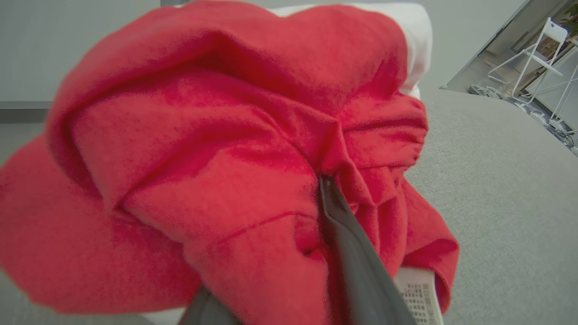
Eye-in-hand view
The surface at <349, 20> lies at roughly 9.4 cm from the camera.
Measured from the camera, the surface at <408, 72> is 11.6 cm away.
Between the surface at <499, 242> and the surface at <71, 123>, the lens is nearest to the surface at <71, 123>.
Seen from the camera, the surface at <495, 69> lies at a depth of 268.3 cm.
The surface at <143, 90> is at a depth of 6.9 cm.
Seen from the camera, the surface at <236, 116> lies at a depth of 7.3 cm.
